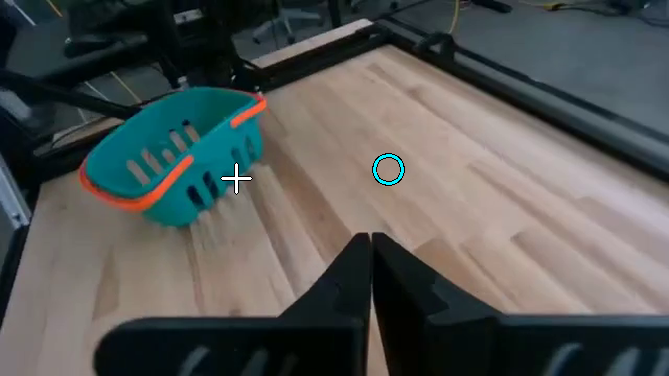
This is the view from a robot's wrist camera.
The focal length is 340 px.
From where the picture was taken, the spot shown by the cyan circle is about 46.7 centimeters away.
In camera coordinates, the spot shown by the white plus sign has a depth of 49.4 centimeters.
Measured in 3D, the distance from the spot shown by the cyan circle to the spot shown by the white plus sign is 21.9 centimeters.
